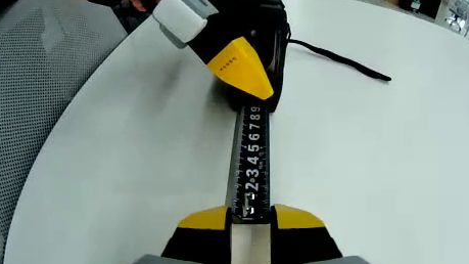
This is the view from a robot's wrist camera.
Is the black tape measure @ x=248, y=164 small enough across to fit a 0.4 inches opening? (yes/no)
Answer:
No
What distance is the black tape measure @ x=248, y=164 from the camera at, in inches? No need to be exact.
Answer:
6 inches
